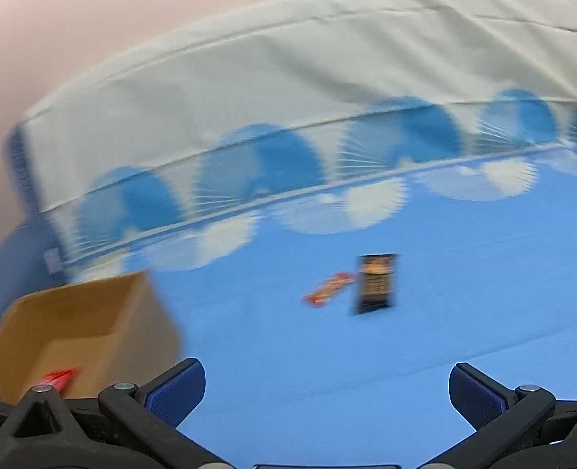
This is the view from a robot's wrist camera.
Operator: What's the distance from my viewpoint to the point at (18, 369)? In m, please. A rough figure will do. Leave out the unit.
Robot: 0.46
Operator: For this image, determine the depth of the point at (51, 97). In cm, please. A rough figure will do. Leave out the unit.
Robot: 70
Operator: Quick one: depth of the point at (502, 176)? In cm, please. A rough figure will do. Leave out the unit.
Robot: 69
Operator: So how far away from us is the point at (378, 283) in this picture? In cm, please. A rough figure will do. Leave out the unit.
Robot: 51
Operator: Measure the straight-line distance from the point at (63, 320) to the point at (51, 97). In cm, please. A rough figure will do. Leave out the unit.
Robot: 51
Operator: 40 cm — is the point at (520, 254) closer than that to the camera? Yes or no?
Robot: no
